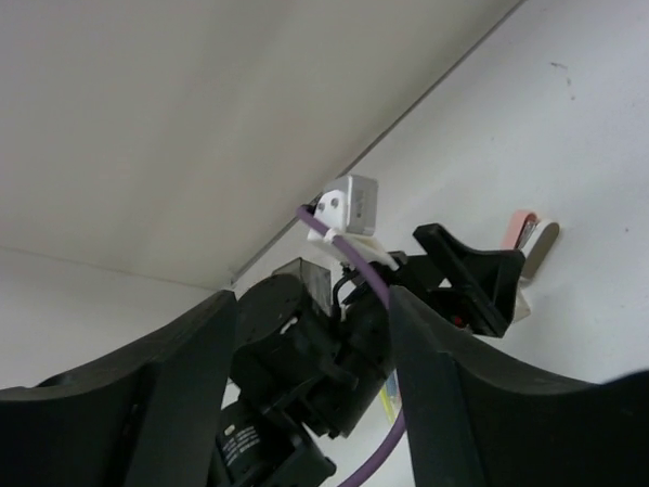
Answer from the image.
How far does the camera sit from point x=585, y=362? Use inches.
13.9 inches
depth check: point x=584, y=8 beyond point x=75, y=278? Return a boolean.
false
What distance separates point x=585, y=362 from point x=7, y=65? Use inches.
29.3 inches
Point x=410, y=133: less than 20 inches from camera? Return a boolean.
false
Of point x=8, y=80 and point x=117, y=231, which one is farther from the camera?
point x=117, y=231
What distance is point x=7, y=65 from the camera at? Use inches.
21.9 inches
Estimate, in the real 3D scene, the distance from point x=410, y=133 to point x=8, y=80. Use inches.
22.0 inches
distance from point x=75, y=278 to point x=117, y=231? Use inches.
6.6 inches
